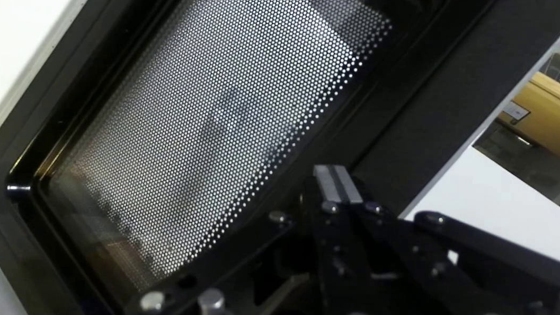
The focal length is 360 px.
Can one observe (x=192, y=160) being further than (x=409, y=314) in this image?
Yes

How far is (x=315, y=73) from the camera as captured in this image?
0.200 meters

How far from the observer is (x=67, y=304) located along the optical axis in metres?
0.226

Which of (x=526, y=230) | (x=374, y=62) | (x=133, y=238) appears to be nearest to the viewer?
(x=374, y=62)

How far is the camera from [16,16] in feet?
0.730

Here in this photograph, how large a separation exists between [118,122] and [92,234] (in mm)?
83

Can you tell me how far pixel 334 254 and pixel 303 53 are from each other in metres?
0.136

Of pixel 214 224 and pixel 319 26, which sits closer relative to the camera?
pixel 319 26

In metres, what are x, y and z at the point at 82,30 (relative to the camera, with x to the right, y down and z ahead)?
(-0.133, -0.086, 0.235)

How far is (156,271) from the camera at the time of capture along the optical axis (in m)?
0.236

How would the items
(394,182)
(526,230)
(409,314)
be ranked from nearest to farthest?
(409,314) → (394,182) → (526,230)

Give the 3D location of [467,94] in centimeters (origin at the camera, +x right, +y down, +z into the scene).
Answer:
(7.6, -2.6, 15.2)

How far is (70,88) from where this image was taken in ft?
0.791

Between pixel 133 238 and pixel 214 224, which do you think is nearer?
pixel 214 224

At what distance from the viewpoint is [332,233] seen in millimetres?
108

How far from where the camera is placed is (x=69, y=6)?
244mm

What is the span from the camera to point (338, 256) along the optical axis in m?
0.095

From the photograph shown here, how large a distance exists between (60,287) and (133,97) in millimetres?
134

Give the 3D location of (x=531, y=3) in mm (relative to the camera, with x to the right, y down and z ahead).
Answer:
(98, -60, 146)

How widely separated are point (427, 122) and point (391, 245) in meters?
0.073

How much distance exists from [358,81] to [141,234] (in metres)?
0.170

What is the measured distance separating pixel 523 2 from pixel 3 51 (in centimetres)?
29.3

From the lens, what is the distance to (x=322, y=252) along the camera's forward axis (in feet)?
0.320
